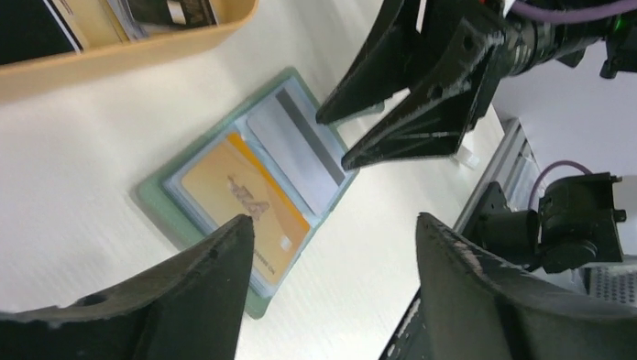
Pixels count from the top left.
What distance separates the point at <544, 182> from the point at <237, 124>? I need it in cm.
64.8 centimetres.
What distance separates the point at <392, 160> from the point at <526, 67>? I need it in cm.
10.8 centimetres.
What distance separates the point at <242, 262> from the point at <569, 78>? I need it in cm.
66.5 centimetres.
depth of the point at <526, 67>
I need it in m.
0.254 metres.
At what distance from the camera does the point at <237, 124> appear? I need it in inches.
10.2 inches.
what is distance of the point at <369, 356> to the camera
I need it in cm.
30.8 centimetres.
